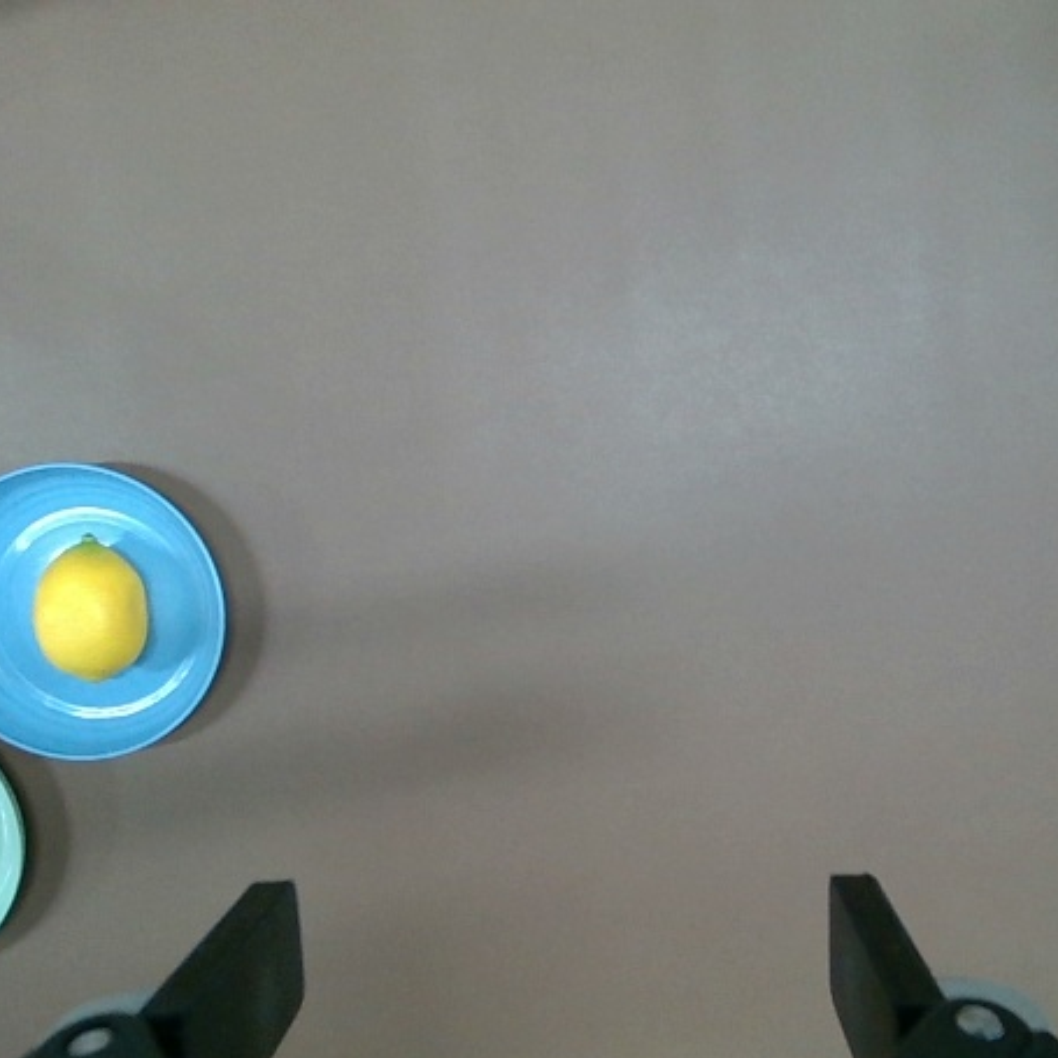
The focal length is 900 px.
(1) Looking at the lemon, how wide is it?
[A] 0.027m
[B] 0.075m
[C] 0.045m
[D] 0.016m
Solution: [B]
(2) Report the point-to-point distance between the blue plate at 3,535 and the lemon at 91,622.
[A] 0.155m
[B] 0.107m
[C] 0.074m
Solution: [B]
